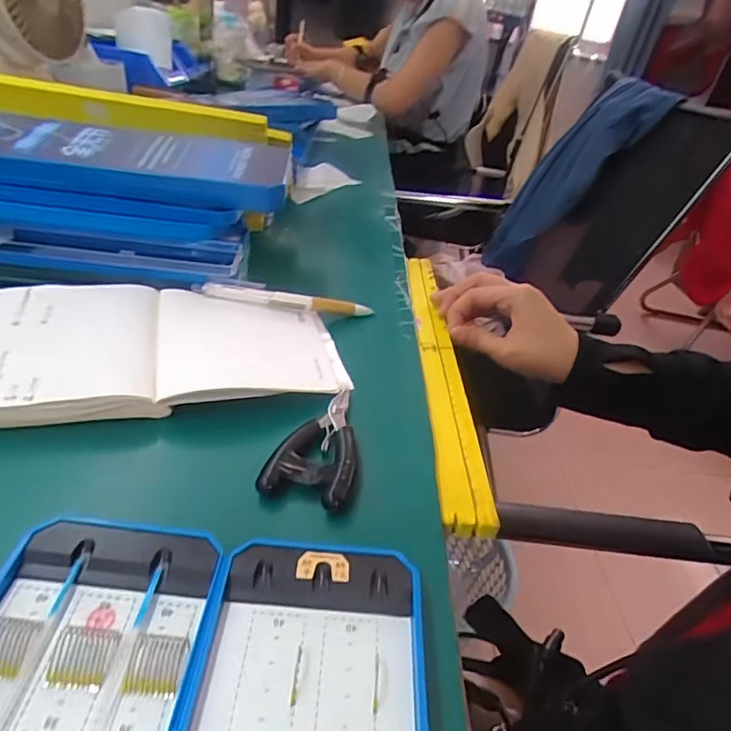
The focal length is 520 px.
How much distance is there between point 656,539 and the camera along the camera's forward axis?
0.454 m

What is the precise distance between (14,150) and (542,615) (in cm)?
74.1

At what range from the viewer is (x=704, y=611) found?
0.548 meters

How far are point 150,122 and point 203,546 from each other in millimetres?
488

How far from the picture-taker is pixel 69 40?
0.874 metres

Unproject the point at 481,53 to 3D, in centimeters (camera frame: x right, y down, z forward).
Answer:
(34.5, -93.1, 155.8)

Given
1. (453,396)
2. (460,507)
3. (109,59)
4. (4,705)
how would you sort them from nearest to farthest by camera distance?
(4,705) < (460,507) < (453,396) < (109,59)

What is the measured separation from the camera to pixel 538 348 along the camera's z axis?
15.94 inches

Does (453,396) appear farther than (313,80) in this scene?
No

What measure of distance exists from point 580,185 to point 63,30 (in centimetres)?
89.5

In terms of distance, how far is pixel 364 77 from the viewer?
4.983ft

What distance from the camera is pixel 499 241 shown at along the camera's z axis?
3.468ft

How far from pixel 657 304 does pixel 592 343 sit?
8.352 feet

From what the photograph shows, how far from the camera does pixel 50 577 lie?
0.225 m

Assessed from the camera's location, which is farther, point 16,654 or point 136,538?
point 136,538

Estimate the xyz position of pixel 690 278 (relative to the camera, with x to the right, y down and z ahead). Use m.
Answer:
(1.157, -0.309, 1.862)

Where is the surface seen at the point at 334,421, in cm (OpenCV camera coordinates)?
(-1.9, 3.4, 32.3)

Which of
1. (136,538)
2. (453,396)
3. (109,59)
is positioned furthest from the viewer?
(109,59)

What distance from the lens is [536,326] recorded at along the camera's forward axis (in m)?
0.408

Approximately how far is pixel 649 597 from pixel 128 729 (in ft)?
2.136

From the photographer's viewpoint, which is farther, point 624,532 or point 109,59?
point 109,59

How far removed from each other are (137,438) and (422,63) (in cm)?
140.9

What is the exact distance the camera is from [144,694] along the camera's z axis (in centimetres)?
19.5
